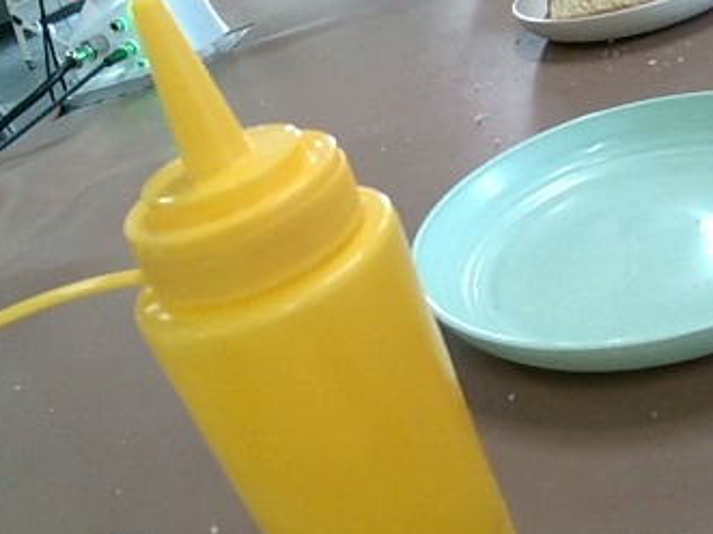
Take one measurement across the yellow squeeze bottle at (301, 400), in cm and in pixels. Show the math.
Physical span: about 4.3 cm
Edge pixels: (215, 452), (431, 322)
Span in pixels = sqrt((431 - 215)^2 + (452 - 322)^2) = 252 px
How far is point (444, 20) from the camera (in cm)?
81.2
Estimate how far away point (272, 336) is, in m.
0.125
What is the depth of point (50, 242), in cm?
62.6
